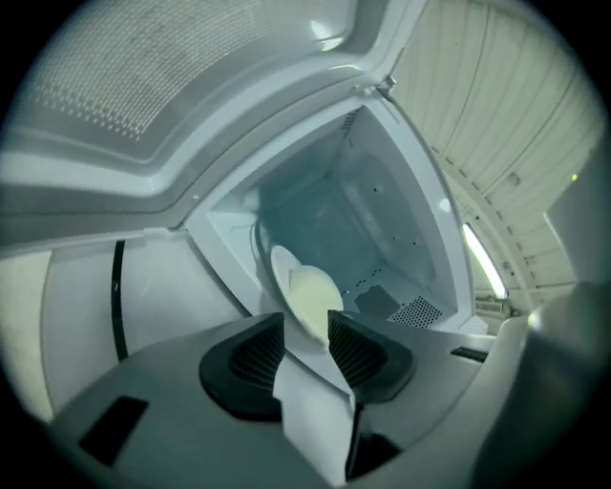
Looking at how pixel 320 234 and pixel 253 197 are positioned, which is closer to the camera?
pixel 253 197

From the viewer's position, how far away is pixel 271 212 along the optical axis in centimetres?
33.2

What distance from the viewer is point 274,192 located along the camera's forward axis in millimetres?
254

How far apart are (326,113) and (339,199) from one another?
25.7 cm

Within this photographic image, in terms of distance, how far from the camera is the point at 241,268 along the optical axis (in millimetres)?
123

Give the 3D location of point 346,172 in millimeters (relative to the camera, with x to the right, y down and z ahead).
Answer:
(70, -126, 237)

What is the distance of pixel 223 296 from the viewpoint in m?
0.14

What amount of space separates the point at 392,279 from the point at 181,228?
1.220 ft

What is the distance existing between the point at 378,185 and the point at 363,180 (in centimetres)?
3.8

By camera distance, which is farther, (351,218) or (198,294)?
(351,218)

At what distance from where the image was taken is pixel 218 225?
122 millimetres

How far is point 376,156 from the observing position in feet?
0.43

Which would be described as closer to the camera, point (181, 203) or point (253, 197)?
point (181, 203)

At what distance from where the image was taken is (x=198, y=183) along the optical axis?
0.08 metres

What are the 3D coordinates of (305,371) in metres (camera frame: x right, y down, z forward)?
(-0.001, 0.174, 0.159)

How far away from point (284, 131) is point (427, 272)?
26.1cm

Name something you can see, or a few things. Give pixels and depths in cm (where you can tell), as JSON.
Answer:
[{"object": "dish", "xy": [303, 292]}, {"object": "open appliance", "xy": [383, 221], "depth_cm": 24.6}]

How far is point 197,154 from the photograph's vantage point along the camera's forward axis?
6.3cm
